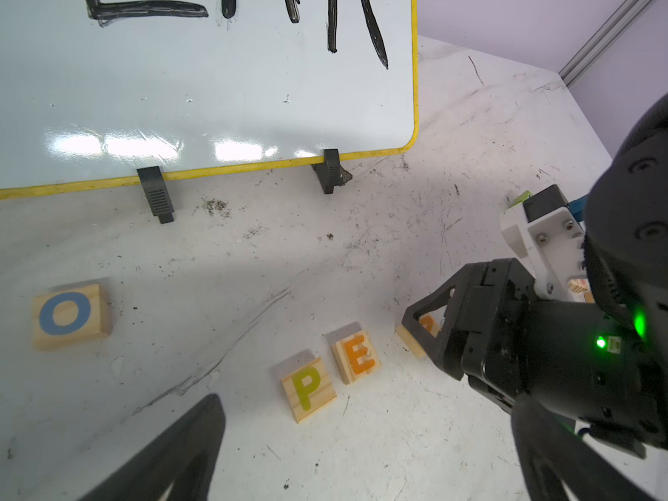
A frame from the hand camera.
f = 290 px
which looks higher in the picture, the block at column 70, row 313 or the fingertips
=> the block at column 70, row 313
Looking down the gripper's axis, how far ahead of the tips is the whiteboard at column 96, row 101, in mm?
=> 145 mm
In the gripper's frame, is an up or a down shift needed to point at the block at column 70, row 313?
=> down
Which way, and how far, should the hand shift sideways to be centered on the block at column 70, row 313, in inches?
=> 7.1 in left
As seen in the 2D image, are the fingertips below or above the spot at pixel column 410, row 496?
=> above
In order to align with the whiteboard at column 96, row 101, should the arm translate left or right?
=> left
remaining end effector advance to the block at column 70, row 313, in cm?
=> 7.4 cm
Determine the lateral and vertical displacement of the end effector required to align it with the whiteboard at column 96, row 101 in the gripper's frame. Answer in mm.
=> 179 mm left / 85 mm up
